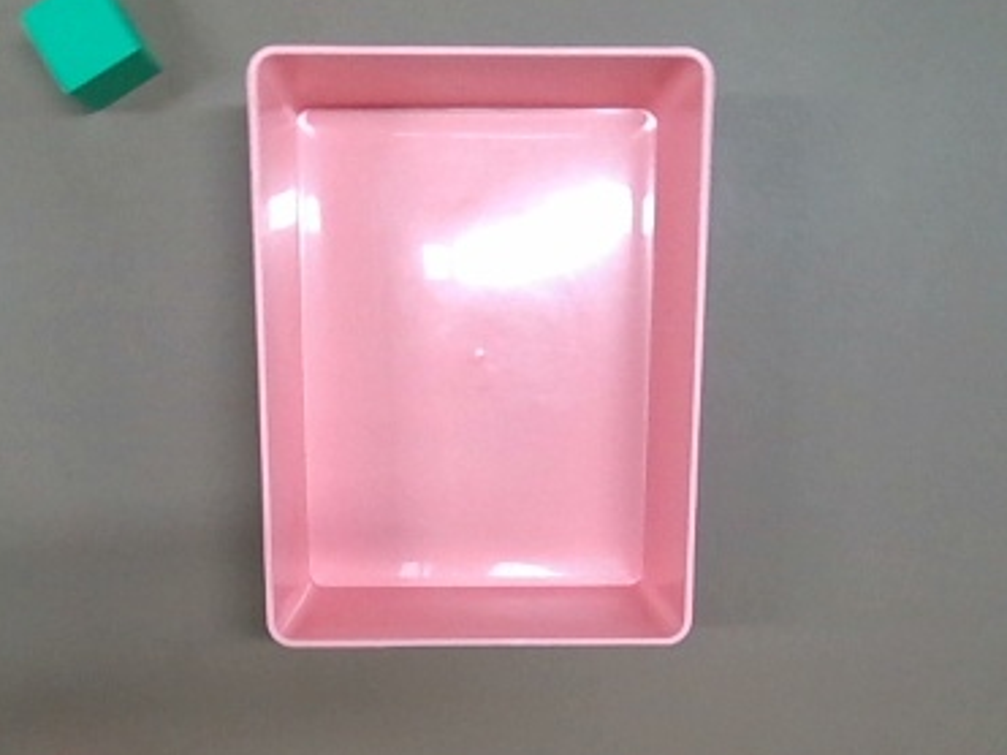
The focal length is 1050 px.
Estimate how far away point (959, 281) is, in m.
0.66
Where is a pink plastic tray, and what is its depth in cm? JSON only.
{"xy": [481, 218], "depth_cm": 64.9}
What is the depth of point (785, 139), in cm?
64.1
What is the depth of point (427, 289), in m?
0.66
